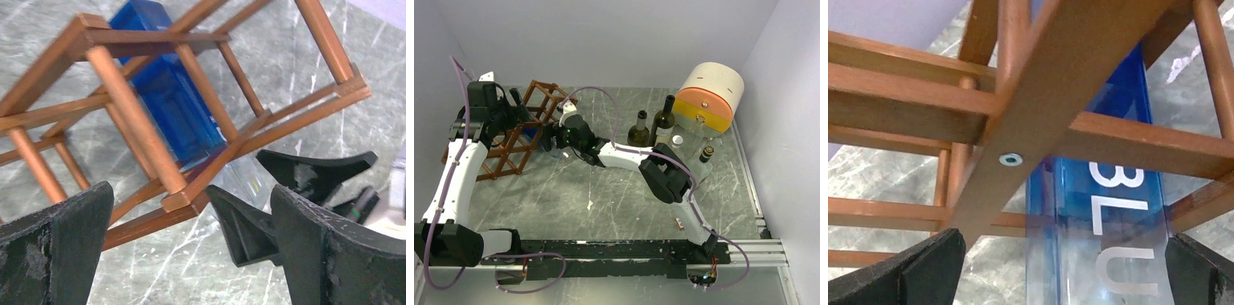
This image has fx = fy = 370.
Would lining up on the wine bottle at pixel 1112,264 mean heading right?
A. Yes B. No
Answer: A
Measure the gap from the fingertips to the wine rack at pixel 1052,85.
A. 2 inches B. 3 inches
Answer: B
